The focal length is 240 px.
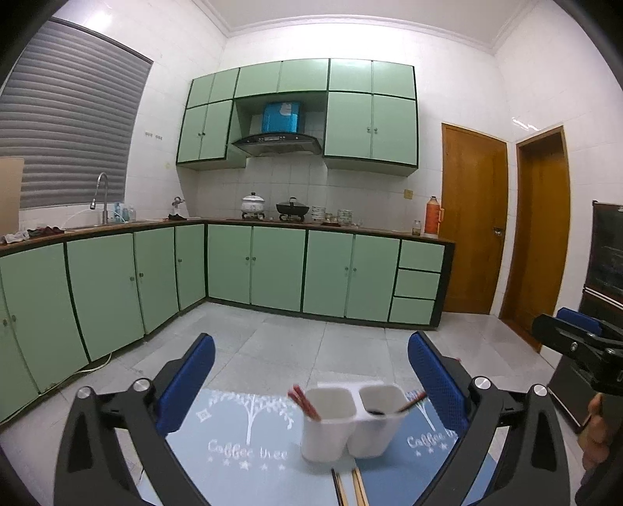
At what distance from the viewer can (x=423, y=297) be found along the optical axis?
179.4cm

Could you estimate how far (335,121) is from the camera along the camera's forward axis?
5.687 ft

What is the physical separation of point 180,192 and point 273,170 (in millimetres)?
1065

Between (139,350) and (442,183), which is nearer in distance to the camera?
(139,350)

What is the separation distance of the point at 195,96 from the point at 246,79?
626 millimetres

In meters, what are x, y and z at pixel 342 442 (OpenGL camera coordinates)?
(0.043, -0.256, -0.272)

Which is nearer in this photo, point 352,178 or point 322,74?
point 322,74

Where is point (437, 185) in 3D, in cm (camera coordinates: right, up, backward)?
(127.8, 80.6, -209.3)

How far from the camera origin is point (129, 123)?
1.321 metres

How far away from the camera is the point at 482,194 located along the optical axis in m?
2.008

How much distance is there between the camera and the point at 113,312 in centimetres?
102.4

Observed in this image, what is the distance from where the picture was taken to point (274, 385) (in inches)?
44.82

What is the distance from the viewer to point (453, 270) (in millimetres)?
2230

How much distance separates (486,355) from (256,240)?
2.113m

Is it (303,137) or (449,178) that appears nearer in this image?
(303,137)

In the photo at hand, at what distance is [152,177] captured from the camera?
5.874 ft

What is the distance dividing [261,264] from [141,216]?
4.044 ft
